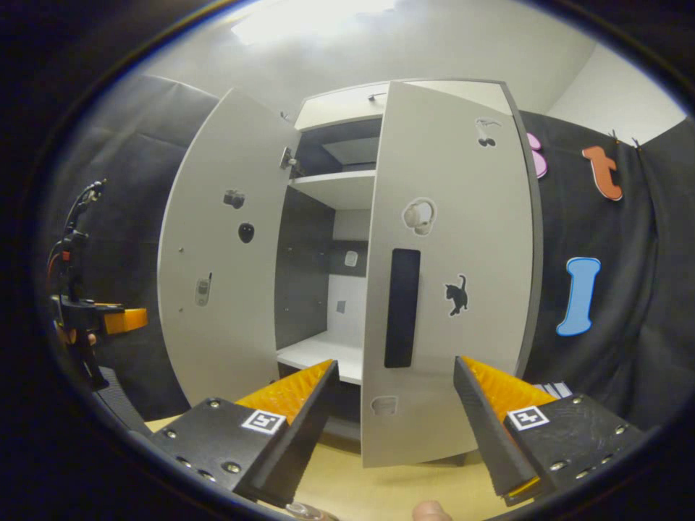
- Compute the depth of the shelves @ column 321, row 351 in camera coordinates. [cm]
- Roughly 52.3 cm.
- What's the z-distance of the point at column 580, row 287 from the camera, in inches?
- Roughly 18.1 in.
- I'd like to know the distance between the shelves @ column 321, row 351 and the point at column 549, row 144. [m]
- Roughly 1.053 m.
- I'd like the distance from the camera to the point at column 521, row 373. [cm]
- Roughly 24.7 cm.
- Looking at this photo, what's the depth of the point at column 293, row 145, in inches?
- Roughly 18.4 in.
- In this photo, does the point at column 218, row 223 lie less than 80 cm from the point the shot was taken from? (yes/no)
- Yes.
